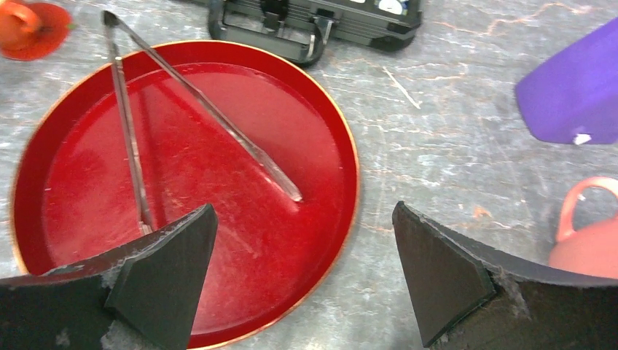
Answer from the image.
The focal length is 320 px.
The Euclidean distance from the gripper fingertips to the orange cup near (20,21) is 0.371 m.
